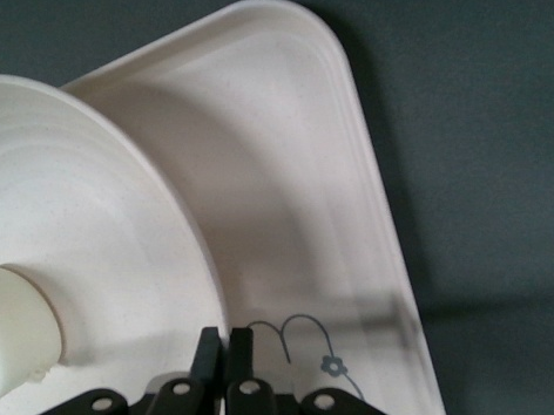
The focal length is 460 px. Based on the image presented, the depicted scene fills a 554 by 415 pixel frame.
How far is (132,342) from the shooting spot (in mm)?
188

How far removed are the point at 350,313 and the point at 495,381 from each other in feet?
0.182

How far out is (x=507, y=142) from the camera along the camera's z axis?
0.151 m

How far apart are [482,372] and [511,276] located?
3.8cm

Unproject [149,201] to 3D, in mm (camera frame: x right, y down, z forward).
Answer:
(-48, -2, 169)

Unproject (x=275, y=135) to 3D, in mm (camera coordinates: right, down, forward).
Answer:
(-1, -27, 172)

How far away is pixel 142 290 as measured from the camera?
0.181 m

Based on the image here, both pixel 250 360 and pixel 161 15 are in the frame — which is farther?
pixel 161 15

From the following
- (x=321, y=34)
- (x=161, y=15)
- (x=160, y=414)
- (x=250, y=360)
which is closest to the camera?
(x=160, y=414)

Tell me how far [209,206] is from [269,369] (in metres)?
0.074

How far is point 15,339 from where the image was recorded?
0.179m

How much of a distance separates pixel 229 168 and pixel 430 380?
11.0 centimetres

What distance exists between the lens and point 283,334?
0.189 meters

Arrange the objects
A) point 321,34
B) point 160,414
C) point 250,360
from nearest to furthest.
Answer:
1. point 160,414
2. point 250,360
3. point 321,34

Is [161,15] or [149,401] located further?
[161,15]

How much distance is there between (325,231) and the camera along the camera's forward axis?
0.173m

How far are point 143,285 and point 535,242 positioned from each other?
0.142 metres

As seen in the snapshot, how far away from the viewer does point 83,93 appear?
0.645 feet

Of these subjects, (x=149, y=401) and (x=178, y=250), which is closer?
(x=149, y=401)

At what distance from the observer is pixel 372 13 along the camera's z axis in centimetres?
15.6

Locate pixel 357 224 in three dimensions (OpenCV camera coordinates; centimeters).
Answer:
(2.9, 0.6, 16.9)

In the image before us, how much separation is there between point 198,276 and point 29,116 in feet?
0.295

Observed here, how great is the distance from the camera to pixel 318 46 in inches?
6.32
